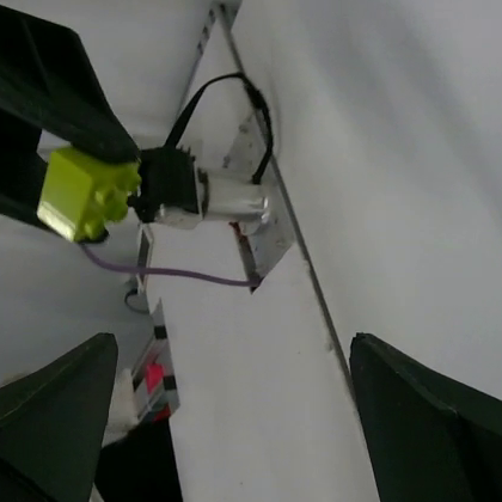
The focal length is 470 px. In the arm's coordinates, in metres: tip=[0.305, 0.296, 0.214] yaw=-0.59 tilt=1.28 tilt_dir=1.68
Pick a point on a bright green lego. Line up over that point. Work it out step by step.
Bright green lego: at (85, 190)
Where the gripper would land: right of the picture
Gap right in the picture ≈ -0.047 m
Gap up in the picture ≈ 0.052 m
Picture right, in the arm's axes = (cos(yaw), sin(yaw)) = (cos(-0.59), sin(-0.59)) = (0.831, -0.556)
Picture up, in the arm's axes = (-sin(yaw), cos(yaw)) = (0.556, 0.831)
Move = gap right × picture right + gap up × picture up = -0.047 × (0.831, -0.556) + 0.052 × (0.556, 0.831) = (-0.010, 0.069) m
New position = tip + move = (0.305, 0.296) + (-0.010, 0.069) = (0.295, 0.365) m
Distance to move = √((-0.010)² + 0.069²) = 0.070 m
Lined up before the move (within 0.02 m)? 0.070 ≥ 0.02, so no
